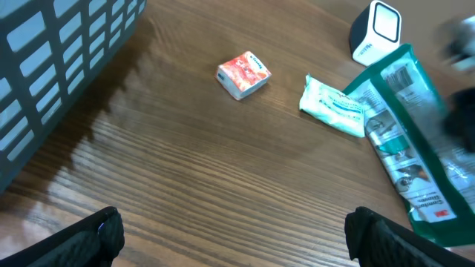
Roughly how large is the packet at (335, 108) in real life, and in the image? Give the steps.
True size ~ 11.0 cm
Edges: (304, 92), (362, 123)
Size in the image = sqrt((362 - 304)**2 + (123 - 92)**2) = 66 px
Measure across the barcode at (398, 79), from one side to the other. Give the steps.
True size ~ 2.8 cm
Edges: (394, 72), (404, 88)
Size in the image = sqrt((404 - 394)**2 + (88 - 72)**2) = 19 px
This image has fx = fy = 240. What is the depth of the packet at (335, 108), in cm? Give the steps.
Distance = focal length * true size / size in the image = 240 * 11.0 / 66 = 40.0 cm
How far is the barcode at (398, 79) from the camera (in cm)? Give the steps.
Distance = focal length * true size / size in the image = 240 * 2.8 / 19 = 35.4 cm
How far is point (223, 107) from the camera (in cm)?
34.6
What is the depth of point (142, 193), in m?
0.253
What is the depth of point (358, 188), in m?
0.367
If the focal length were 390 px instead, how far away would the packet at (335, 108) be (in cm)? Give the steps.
Distance = focal length * true size / size in the image = 390 * 11.0 / 66 = 65.0 cm
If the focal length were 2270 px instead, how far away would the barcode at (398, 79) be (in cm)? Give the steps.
Distance = focal length * true size / size in the image = 2270 * 2.8 / 19 = 334.5 cm
